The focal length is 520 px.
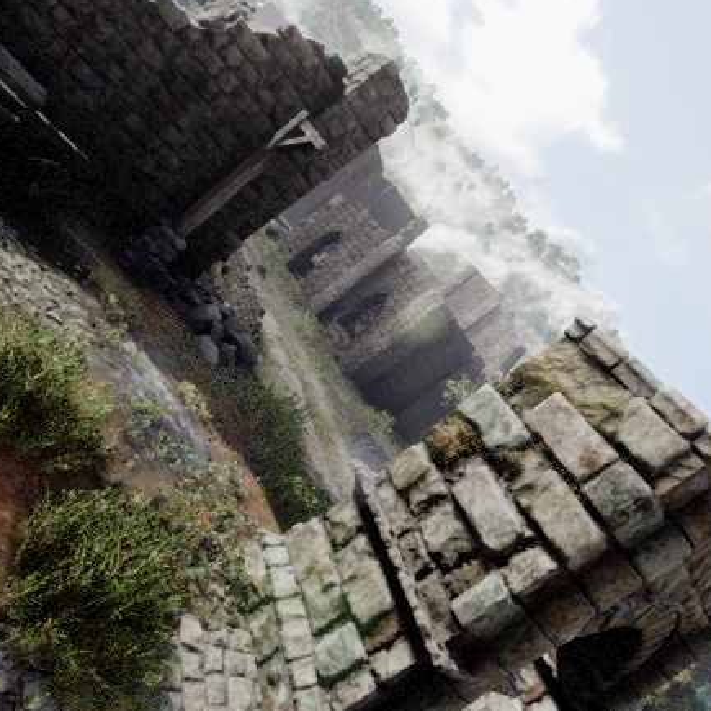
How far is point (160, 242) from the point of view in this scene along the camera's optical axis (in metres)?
11.0

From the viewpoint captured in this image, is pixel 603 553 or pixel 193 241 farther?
pixel 193 241

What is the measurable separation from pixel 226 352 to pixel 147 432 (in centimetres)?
486

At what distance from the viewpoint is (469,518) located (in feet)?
20.2

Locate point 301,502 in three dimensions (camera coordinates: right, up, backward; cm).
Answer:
(-98, -278, -981)

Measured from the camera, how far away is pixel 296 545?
7508 mm

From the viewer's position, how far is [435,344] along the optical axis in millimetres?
26016

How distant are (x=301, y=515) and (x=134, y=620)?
5.13 metres

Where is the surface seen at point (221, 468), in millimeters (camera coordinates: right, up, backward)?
(-2175, -1875, -8714)

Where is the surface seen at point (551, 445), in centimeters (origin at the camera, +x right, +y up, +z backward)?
(237, -109, -609)

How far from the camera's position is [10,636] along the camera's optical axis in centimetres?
433

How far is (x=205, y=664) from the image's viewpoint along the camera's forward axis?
590 cm

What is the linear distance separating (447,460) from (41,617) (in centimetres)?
467

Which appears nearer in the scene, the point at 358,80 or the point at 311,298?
the point at 358,80

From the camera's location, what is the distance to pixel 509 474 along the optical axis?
6.28 m

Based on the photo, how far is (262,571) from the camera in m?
7.37

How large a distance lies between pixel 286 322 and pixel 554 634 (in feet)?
56.8

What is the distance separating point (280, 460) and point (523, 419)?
19.2ft

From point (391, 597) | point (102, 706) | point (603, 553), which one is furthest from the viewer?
point (391, 597)

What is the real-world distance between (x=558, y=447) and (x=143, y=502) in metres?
5.00

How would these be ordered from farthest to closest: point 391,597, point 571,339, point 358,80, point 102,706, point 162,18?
1. point 358,80
2. point 162,18
3. point 571,339
4. point 391,597
5. point 102,706

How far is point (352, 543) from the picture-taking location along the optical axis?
702 centimetres

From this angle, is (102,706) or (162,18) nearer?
(102,706)
